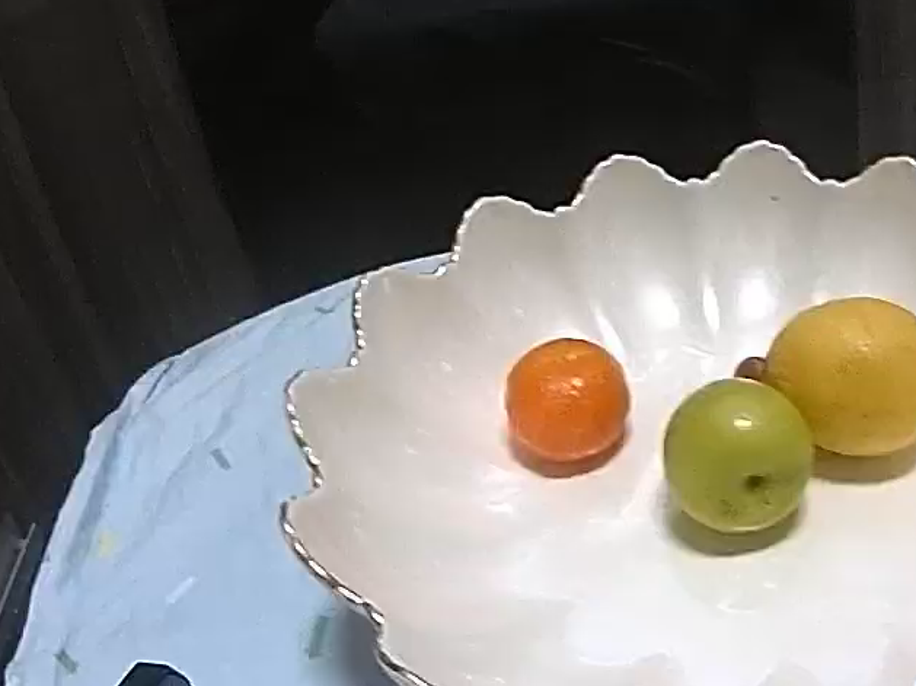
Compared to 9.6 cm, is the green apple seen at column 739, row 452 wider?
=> No.
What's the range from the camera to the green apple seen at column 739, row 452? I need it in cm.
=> 26.8 cm.
